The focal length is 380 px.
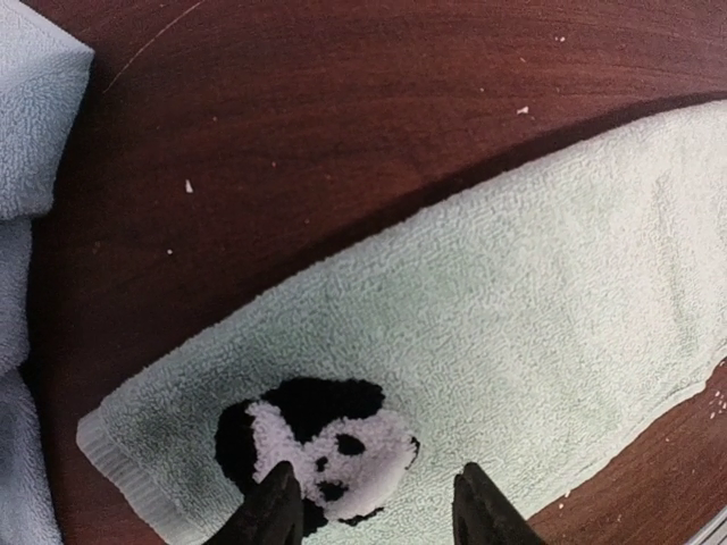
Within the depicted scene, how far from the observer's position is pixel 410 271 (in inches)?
4.61

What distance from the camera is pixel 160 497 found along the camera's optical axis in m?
0.105

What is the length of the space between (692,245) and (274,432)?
0.647 ft

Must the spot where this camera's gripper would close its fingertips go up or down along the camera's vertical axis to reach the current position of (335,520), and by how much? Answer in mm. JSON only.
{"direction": "down", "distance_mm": 28}

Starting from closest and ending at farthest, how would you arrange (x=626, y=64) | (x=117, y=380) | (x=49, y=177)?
(x=49, y=177) < (x=117, y=380) < (x=626, y=64)

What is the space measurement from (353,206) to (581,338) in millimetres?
96

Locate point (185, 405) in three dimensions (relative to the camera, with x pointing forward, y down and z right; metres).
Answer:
(0.107, 0.039, -0.060)

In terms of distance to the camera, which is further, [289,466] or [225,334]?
[225,334]

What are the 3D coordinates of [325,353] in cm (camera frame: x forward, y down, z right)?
(11.4, 2.1, -1.5)

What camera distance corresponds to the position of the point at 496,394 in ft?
0.407

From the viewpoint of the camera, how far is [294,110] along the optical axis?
114mm

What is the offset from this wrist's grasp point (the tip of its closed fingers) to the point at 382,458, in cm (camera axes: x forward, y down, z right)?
(2.2, 0.4, 0.2)

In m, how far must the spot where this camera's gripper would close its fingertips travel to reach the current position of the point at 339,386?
0.033

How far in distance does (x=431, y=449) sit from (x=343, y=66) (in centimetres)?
13.4

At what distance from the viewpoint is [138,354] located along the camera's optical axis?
10.9cm

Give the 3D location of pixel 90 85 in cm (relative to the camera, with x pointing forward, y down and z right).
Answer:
(10.2, -7.3, -10.5)

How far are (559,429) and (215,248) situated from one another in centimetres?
14.1

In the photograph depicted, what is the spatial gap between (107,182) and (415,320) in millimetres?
114

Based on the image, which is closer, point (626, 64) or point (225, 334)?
point (225, 334)

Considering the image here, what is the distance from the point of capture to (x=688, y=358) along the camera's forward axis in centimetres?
14.1

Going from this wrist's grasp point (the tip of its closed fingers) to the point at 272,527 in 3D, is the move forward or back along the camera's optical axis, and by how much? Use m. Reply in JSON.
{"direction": "back", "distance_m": 0.024}

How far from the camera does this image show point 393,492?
0.387 ft

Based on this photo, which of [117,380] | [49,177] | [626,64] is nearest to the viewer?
[49,177]

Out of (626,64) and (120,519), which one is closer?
(120,519)

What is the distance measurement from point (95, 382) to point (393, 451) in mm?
106

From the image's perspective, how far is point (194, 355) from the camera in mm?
108

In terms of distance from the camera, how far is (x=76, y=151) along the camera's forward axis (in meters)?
0.102
